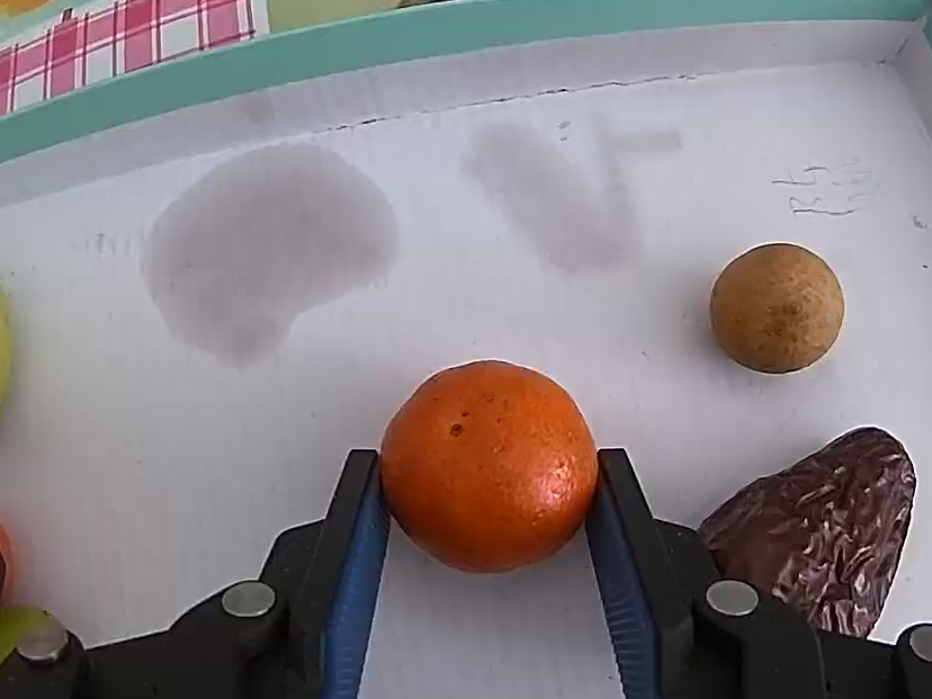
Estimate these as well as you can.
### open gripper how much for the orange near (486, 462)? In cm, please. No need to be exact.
3 cm

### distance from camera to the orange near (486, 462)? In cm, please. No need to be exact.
10 cm

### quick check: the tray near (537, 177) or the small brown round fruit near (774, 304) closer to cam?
The small brown round fruit

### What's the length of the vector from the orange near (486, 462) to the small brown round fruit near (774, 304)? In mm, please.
59 mm

